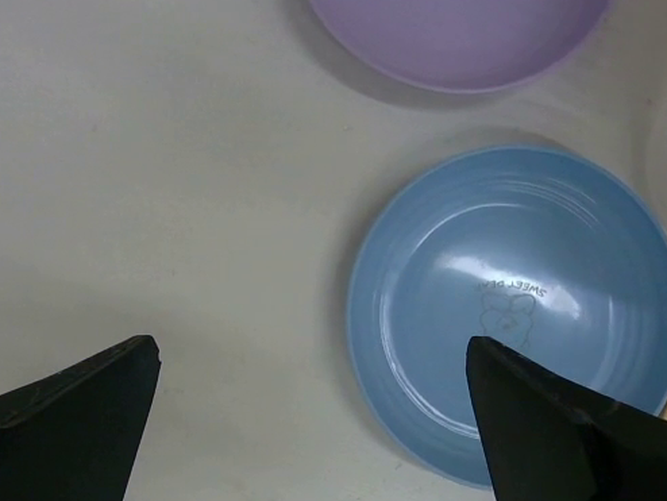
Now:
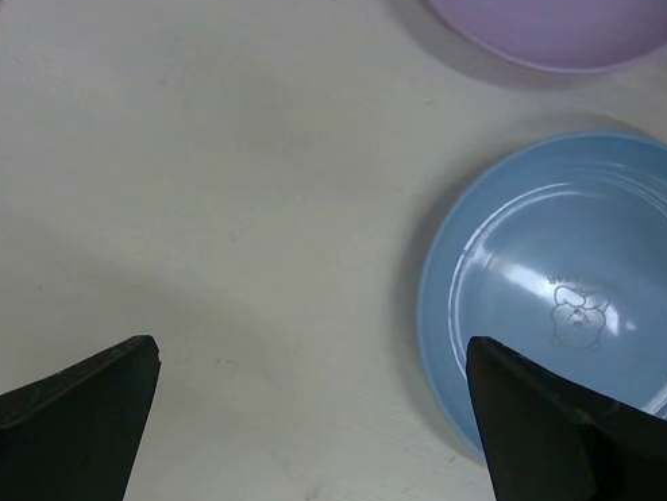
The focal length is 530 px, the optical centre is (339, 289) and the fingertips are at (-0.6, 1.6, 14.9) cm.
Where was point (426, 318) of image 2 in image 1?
[356, 333]
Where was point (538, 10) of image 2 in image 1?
[442, 37]
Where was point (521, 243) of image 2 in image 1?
[445, 254]
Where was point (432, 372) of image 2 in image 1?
[366, 384]
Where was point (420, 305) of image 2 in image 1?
[349, 321]
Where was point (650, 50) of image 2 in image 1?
[548, 65]
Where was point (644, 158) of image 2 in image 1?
[555, 167]
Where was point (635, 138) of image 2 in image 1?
[544, 149]
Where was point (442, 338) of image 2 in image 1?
[374, 350]
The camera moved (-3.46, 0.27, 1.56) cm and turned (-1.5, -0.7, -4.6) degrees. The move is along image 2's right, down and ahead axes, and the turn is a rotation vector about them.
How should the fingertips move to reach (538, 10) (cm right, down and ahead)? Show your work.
Same point in image 1: (442, 37)
Lens distortion: small
Corrected for the turn = (442, 37) rotated by (1.5, 0.7, 4.6) degrees = (471, 29)
Parallax in x = 471 - 538 = -67 px
Pixels from centre = 471 - 339 = 132 px
Depth = (focal length · move right - pixels from centre · move ahead) / parallax = (530 · (-3.46) - 132 · 1.56) / (-67) = (-1833.8 - 205.92) / (-67) = -2039.72 / (-67) = 30.4 cm
Right of the camera ≈ 11.5 cm
Down from the camera ≈ -16.3 cm
From the fingertips = (right, down, depth) - fingertips = (11.5, -16.3, 30.4) - (-0.6, 1.6, 14.9) = (12.1, -17.9, 15.5) cm
Between the fingers? no
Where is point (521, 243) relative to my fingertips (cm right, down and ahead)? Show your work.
Same point in image 1: (445, 254)
Lens distortion: small
Corrected for the turn = (445, 254) rotated by (1.5, 0.7, 4.6) degrees = (455, 249)
Parallax in x = 455 - 521 = -66 px
Pixels from centre = 455 - 339 = 116 px
Depth = (focal length · move right - pixels from centre · move ahead) / parallax = (530 · (-3.46) - 116 · 1.56) / (-66) = (-1833.8 - 180.96) / (-66) = -2014.76 / (-66) = 30.5 cm
Right of the camera = (x - centre x) · depth / focal length = (521 - 339) · 30.5 / 530 = 10.5 cm
Down from the camera = (y - centre y) · depth / focal length = (243 - 289) · 30.5 / 530 = -2.6 cm
From the fingertips = (right, down, depth) - fingertips = (10.5, -2.6, 30.5) - (-0.6, 1.6, 14.9) = (11.1, -4.2, 15.6) cm
Between the fingers? no
